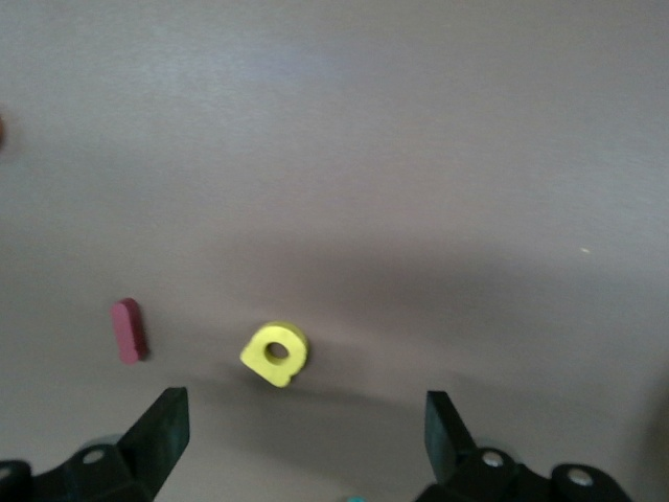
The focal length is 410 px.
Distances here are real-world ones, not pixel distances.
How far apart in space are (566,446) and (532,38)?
181 millimetres

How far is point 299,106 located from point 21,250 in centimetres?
13.9

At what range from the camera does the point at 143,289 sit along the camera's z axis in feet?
0.590

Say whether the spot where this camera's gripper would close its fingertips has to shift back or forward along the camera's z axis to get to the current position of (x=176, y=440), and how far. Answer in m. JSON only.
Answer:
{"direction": "back", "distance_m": 0.025}

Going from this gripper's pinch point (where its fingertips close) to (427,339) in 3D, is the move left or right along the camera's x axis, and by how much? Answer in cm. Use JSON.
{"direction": "right", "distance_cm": 5.1}

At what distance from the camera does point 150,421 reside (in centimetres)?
12.4

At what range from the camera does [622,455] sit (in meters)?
0.189

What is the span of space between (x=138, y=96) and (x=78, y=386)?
136 millimetres

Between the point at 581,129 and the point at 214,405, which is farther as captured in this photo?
the point at 214,405

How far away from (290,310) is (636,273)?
0.152 metres

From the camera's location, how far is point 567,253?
17.3 cm

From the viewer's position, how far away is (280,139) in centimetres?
16.7

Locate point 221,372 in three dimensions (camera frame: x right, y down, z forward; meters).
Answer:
(-0.054, 0.055, 0.186)

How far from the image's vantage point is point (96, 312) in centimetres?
18.2

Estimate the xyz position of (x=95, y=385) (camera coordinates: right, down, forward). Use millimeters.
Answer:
(-114, 62, 189)

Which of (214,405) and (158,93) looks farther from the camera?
(214,405)

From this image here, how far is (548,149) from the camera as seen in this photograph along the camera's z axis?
0.166 meters

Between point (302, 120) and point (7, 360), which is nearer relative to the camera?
point (302, 120)

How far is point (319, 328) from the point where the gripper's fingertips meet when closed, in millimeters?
31

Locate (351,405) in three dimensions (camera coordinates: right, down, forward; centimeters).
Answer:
(0.7, 7.1, 18.7)

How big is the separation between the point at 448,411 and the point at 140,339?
0.446 ft

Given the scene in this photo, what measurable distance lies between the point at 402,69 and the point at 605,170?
0.094 m

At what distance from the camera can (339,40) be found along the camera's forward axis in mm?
160

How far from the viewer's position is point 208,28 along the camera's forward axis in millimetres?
161

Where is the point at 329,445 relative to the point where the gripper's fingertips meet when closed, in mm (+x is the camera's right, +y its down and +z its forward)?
(7, 32, 28)
